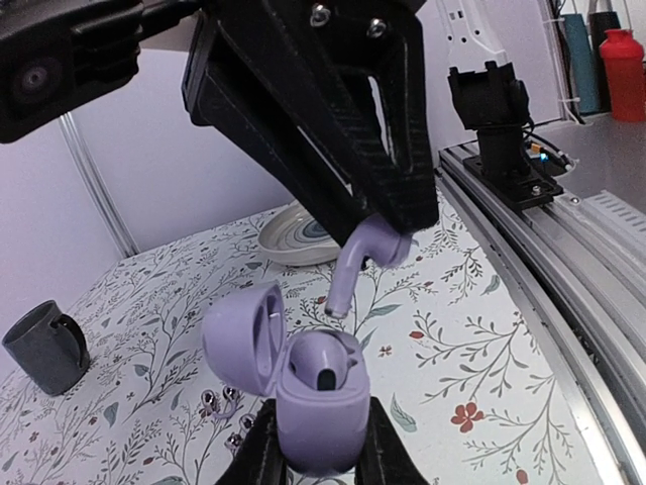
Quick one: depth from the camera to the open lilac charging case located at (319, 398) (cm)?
6.0 centimetres
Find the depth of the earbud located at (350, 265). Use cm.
8.6 centimetres
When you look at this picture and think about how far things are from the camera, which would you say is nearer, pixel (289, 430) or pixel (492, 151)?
Pixel (289, 430)
